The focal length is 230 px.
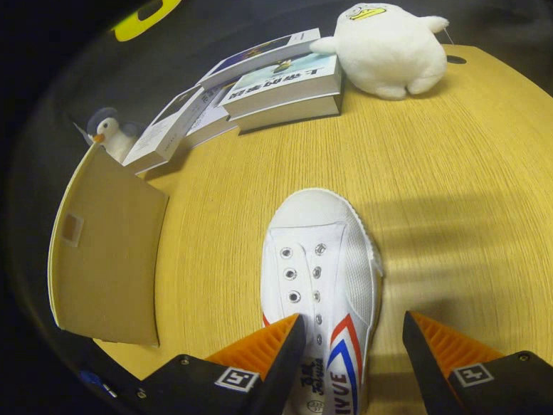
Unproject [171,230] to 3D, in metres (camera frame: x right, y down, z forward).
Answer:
(-0.168, 0.035, 0.338)

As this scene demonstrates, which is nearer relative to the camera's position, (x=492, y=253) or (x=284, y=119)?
(x=492, y=253)

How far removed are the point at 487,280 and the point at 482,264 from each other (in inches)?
0.67

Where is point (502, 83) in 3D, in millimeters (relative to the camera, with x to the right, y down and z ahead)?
(327, -257, 188)

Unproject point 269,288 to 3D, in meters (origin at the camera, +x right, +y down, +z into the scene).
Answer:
(-0.008, 0.063, 0.154)

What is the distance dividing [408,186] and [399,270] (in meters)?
0.092

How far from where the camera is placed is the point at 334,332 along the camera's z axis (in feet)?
0.382

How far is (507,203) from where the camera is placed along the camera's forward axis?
0.133 m

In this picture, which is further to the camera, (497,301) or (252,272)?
(252,272)

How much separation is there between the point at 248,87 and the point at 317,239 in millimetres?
284

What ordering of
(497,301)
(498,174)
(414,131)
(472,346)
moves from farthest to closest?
(414,131)
(498,174)
(497,301)
(472,346)

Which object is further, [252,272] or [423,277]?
[252,272]

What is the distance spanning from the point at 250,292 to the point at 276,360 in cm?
13.8

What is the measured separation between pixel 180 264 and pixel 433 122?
0.377 m

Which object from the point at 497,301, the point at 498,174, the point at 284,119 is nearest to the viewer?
the point at 497,301

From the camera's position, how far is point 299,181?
0.833ft

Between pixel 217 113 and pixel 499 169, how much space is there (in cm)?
43.9

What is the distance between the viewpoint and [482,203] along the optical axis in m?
0.147

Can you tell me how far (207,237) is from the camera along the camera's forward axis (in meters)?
0.287

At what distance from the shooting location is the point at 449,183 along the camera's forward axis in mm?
172

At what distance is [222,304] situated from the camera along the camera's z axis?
0.764ft

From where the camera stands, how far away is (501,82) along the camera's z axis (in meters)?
0.190

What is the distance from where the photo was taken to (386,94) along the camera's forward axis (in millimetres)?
253
